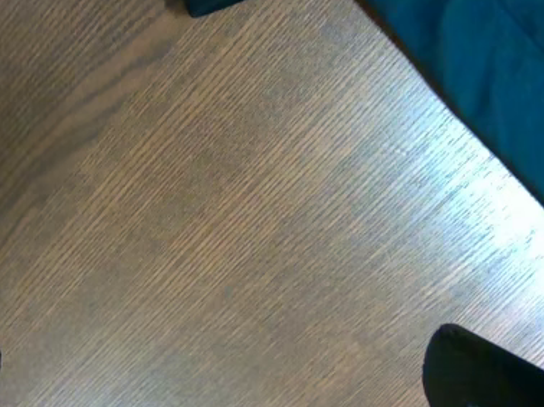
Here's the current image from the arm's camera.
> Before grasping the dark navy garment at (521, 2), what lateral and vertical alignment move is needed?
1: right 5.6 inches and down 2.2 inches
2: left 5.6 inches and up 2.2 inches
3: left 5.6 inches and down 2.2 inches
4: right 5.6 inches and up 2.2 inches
4: right 5.6 inches and up 2.2 inches
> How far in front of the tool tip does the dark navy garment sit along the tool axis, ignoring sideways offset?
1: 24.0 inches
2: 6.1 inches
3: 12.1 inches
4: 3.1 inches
2: 6.1 inches
